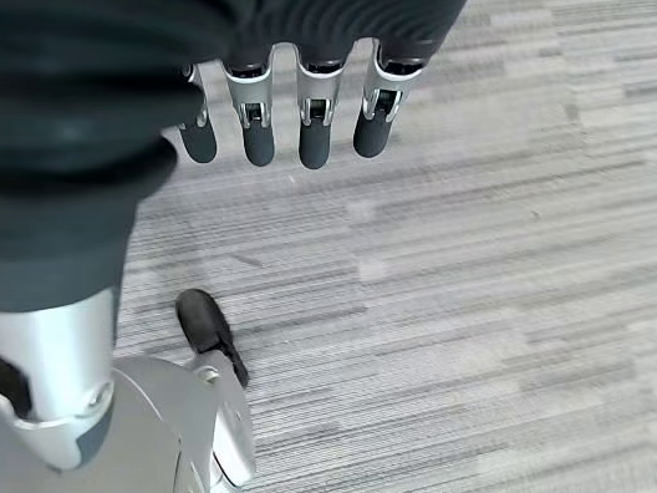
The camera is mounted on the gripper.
Now determine: the surface at column 229, row 6 or the surface at column 166, row 259, which is farther from the camera? The surface at column 166, row 259 is more distant.
Now determine: the surface at column 246, row 133 or the surface at column 340, row 13, which is farther from the camera? The surface at column 246, row 133 is more distant.
Now determine: the surface at column 174, row 461 or the surface at column 178, row 406, which is farther from the camera? The surface at column 178, row 406 is more distant.
